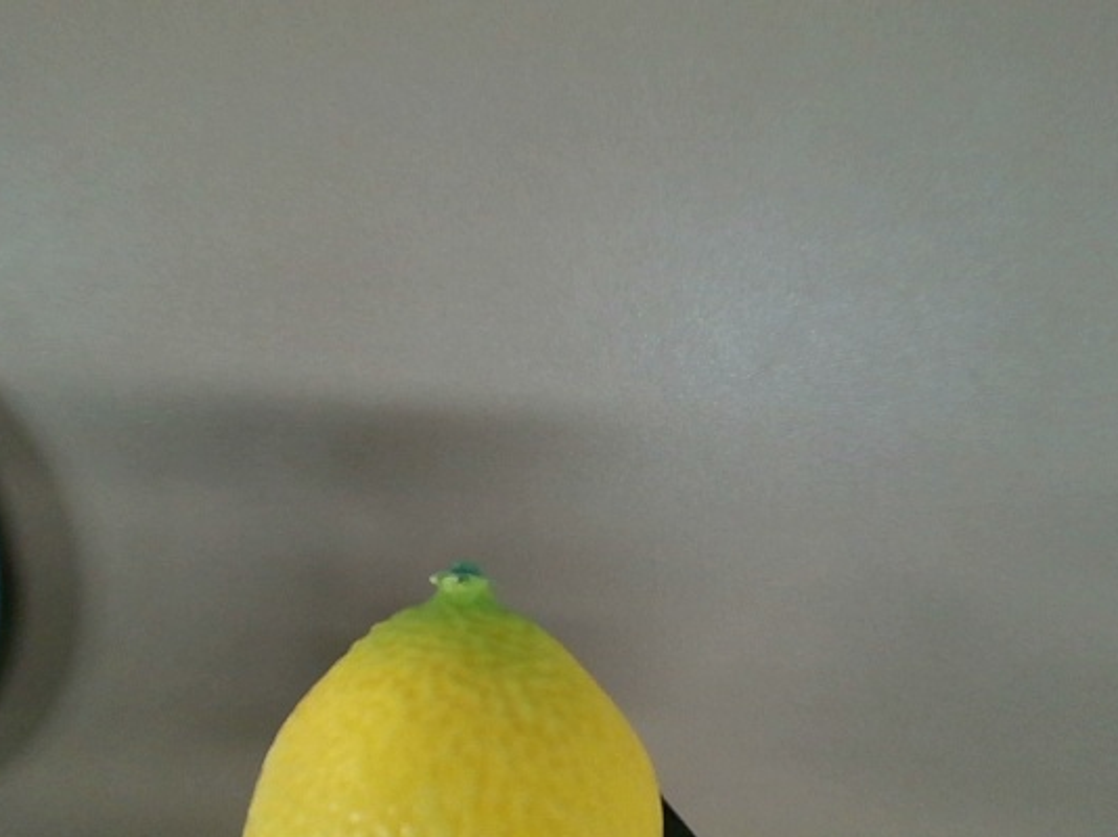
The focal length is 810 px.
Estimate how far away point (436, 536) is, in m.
0.292
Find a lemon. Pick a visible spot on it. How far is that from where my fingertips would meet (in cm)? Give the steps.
Where the fingertips would meet: at (481, 800), depth ≈ 16.4 cm
Lemon: at (453, 835), depth ≈ 9.6 cm
Forward = object depth - fingertip depth = 9.6 - 16.4 = -6.8 cm
Right of the fingertips ≈ 0.1 cm
Down from the fingertips ≈ -2.0 cm
Total distance = sqrt(forward^2 + right^2 + down^2) = sqrt((-6.8)^2 + 0.1^2 + (-2.0)^2) = 7.1 cm
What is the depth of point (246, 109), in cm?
27.4
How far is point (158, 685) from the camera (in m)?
0.307
